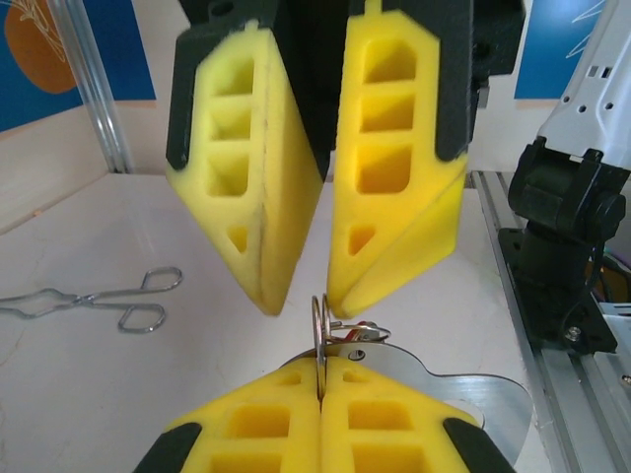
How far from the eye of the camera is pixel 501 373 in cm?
32.5

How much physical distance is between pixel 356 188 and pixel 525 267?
0.393 m

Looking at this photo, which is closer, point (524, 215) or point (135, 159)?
point (524, 215)

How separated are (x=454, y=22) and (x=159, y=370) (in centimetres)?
36.0

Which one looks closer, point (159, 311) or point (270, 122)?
point (270, 122)

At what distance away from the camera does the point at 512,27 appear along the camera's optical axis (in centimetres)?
10.6

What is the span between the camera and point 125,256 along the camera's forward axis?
20.22 inches

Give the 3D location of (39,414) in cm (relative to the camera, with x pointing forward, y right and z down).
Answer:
(31.7, -22.8, 14.7)

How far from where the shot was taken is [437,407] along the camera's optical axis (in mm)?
68

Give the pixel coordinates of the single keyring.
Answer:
(320, 343)

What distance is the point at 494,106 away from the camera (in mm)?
629

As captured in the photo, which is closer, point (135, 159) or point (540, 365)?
point (540, 365)

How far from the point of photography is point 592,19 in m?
0.543

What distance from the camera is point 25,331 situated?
1.319 feet

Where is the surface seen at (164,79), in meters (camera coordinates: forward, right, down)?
(0.740, -0.292, -0.301)

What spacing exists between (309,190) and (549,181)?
0.994 feet

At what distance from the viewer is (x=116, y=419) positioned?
309 millimetres

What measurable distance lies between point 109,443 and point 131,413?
0.026 meters
